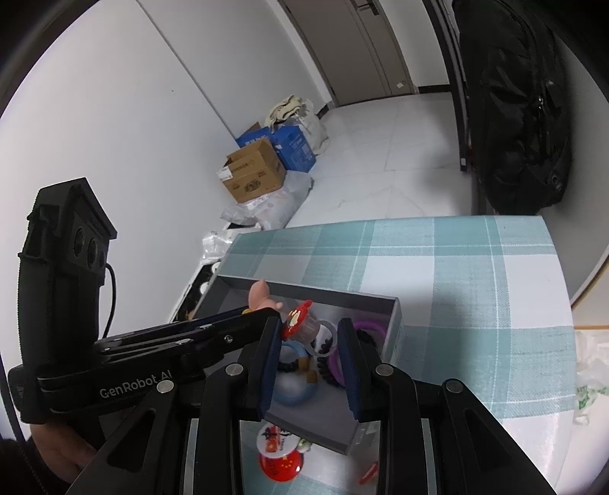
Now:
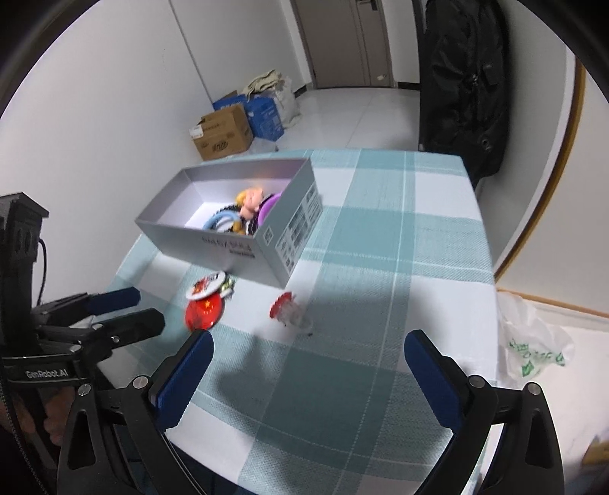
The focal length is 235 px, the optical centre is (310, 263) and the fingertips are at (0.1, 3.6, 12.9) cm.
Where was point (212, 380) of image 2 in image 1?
out of view
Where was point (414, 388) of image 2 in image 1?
out of view
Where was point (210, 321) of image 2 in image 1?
[291, 474]
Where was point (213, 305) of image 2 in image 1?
[292, 460]
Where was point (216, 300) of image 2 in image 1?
[295, 455]
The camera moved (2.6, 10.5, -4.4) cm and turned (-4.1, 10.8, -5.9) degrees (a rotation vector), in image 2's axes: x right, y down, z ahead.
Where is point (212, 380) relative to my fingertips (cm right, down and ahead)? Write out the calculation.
In image 1: out of view, so can't triangulate
Estimated depth ≈ 15.1 cm
Right of the camera ≈ -7.4 cm
Down from the camera ≈ 8.9 cm
From the fingertips = (right, down, depth) − fingertips = (-7.4, 8.9, 15.1) − (0.1, 3.6, 12.9) = (-7.5, 5.3, 2.2) cm
Would the fingertips close on that exact spot? no
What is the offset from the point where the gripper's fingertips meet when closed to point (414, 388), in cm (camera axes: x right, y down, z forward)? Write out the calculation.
In image 1: out of view, so can't triangulate
Estimated depth ≈ 12.1 cm
Right of the camera ≈ 6.5 cm
Down from the camera ≈ 7.8 cm
From the fingertips = (right, down, depth) − fingertips = (6.5, 7.8, 12.1) − (0.1, 3.6, 12.9) = (6.4, 4.2, -0.8) cm
Would the fingertips close on that exact spot? no
